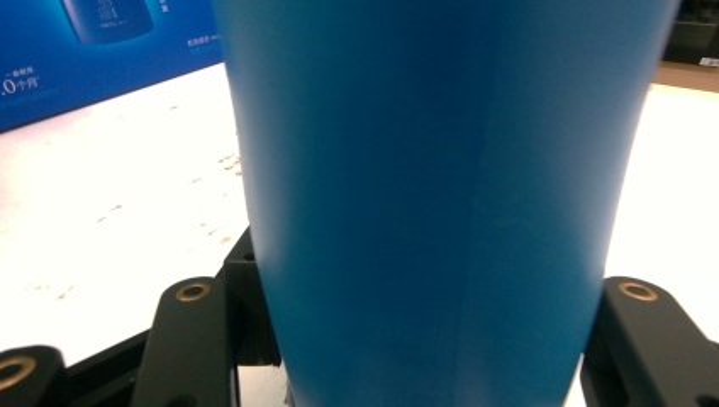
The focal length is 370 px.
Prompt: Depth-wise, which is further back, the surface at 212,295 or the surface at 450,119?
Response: The surface at 212,295

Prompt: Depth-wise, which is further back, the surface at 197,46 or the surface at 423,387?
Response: The surface at 197,46

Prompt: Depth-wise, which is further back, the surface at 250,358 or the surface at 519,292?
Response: The surface at 250,358

